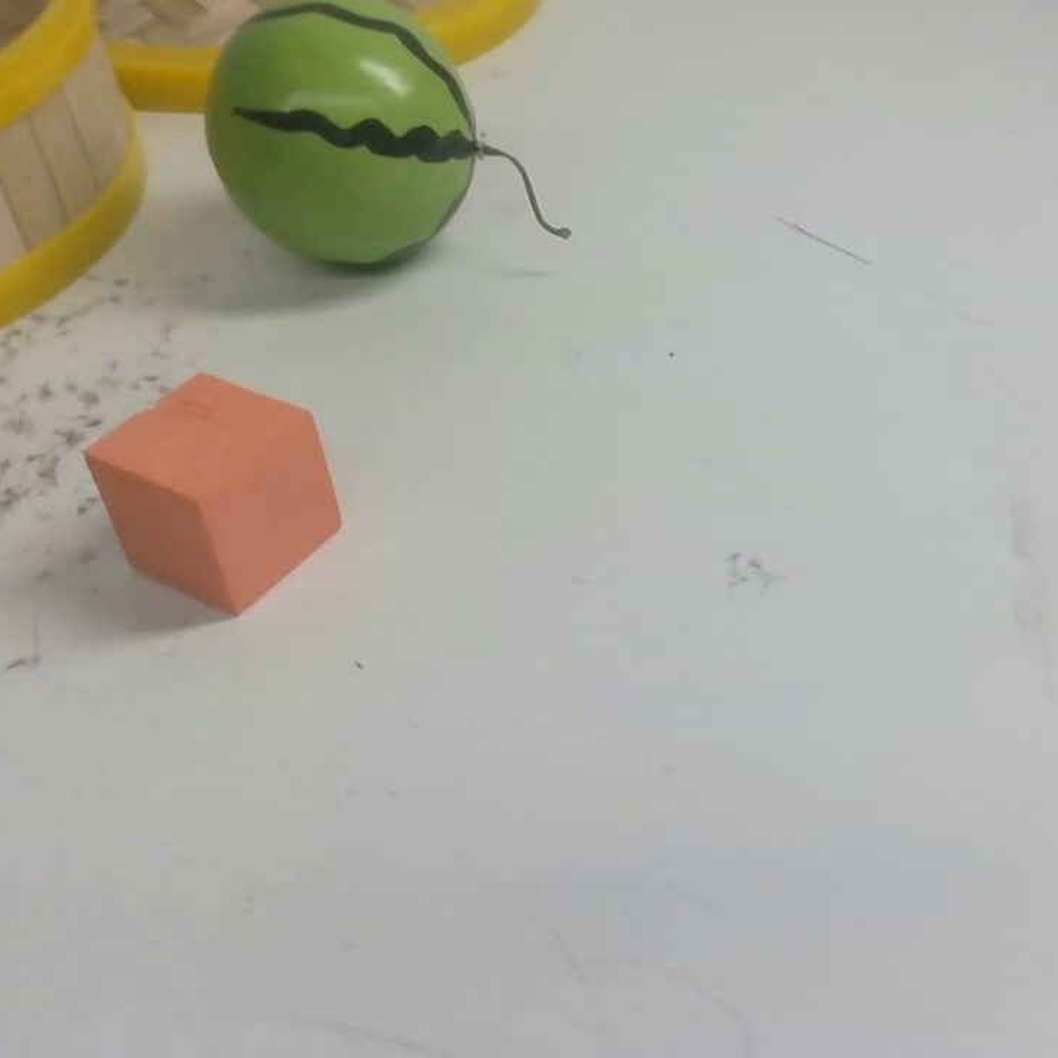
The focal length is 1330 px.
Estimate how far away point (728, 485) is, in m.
0.335
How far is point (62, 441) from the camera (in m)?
0.353
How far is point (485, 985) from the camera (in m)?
0.237
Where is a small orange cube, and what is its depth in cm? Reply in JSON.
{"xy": [209, 468], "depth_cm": 29.0}
